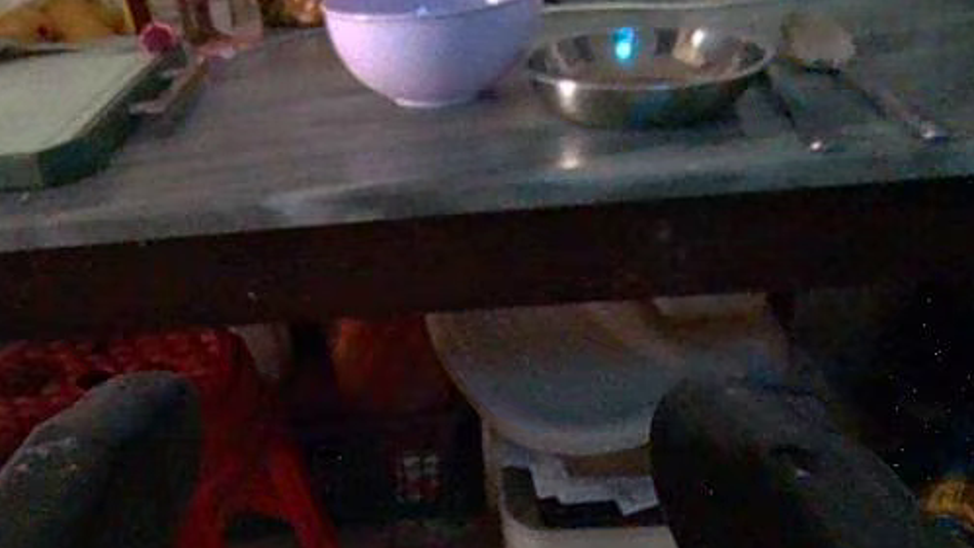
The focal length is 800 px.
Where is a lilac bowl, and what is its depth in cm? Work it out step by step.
Position in the image: (432, 36)
Endpoints: (331, 48), (537, 29)
Apparent size = √((537 − 331)² + (48 − 29)²) = 207 px
True size ≈ 12.4 cm
Distance = focal length × true size ÷ apparent size = 800 × 12.4 ÷ 207 = 47.9 cm
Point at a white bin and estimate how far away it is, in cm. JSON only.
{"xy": [586, 488], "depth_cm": 89.1}
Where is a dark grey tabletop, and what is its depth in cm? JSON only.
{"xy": [332, 158], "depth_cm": 42.7}
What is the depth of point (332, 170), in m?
0.41
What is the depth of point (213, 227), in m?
0.41
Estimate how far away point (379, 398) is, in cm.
105.1
